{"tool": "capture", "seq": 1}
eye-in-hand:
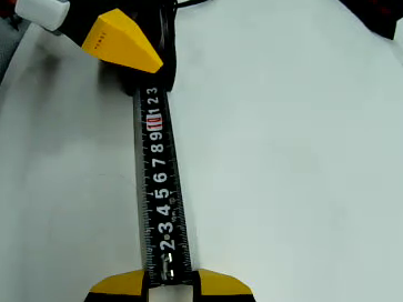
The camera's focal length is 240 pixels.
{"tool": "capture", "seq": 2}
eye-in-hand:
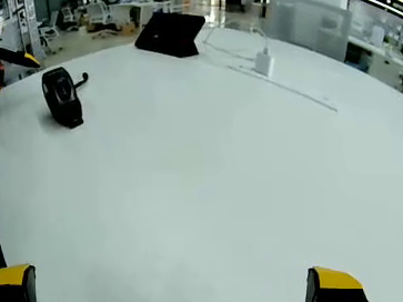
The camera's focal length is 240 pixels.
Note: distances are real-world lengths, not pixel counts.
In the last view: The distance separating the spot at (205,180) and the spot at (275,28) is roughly 117.2 cm.
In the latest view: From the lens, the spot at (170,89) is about 44.5 cm away.
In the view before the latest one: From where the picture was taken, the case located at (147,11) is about 13.7 cm away.
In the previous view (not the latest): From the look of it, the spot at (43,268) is 11.7 cm from the camera.
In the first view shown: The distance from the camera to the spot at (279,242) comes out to 14.1 cm.
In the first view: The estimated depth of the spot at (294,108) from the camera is 18.9 cm.
